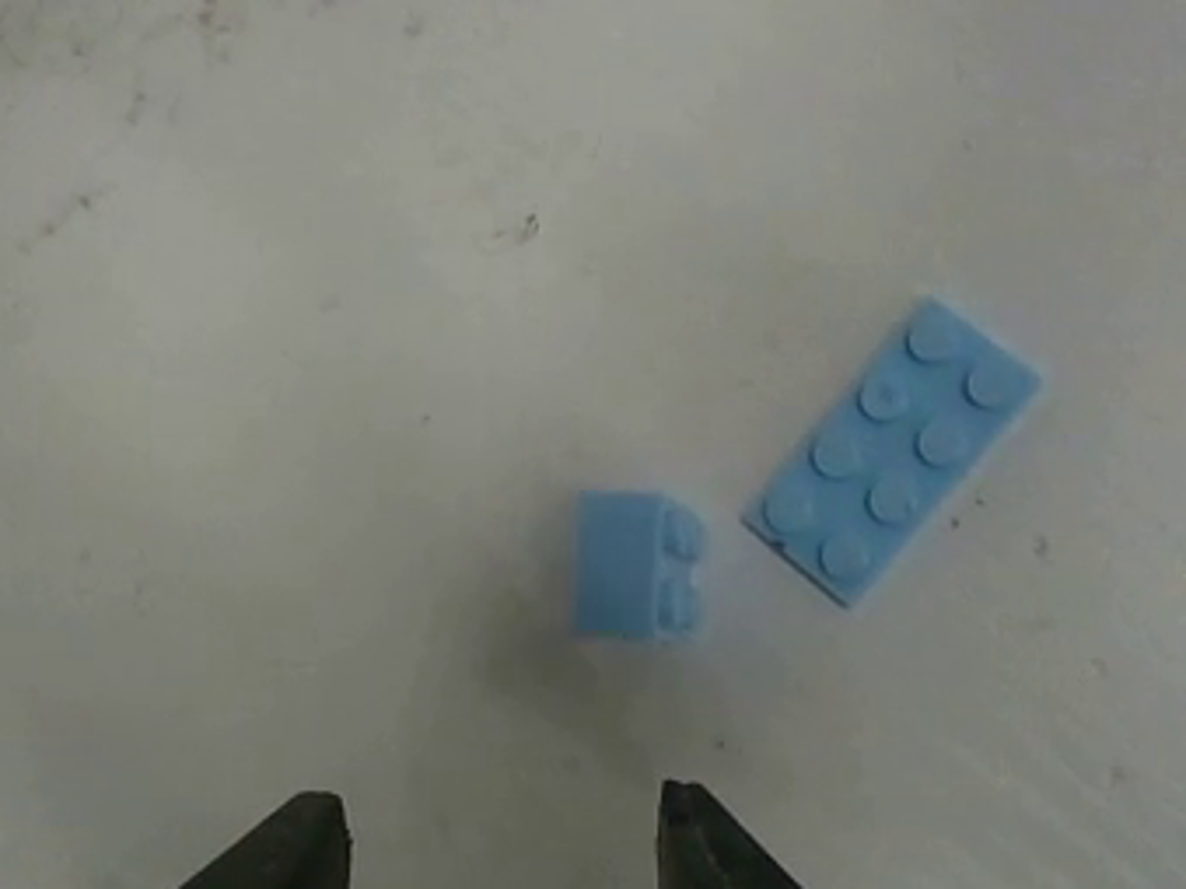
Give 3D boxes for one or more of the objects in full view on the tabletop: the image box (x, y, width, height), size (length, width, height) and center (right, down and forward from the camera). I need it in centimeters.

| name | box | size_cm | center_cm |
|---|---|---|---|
| blue lego brick | [574, 494, 133, 146] | [1.5, 1.1, 1.5] | [0.6, 1.4, 15.4] |

